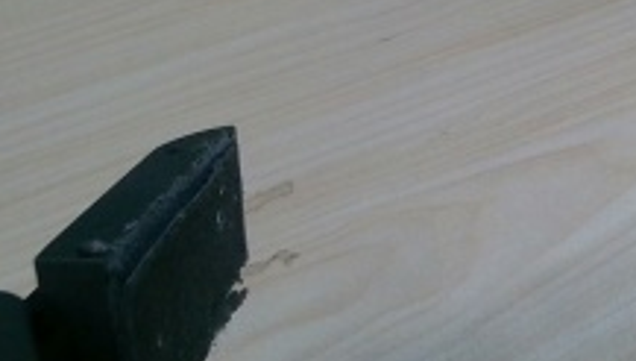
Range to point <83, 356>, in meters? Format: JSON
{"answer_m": 0.073}
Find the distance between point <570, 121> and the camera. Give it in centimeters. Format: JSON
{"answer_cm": 21.0}
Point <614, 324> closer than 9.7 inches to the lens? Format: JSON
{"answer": true}
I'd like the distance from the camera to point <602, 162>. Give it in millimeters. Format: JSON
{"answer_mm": 196}
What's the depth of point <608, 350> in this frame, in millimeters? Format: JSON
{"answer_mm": 160}
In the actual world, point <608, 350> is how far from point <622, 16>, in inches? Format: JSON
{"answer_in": 5.7}
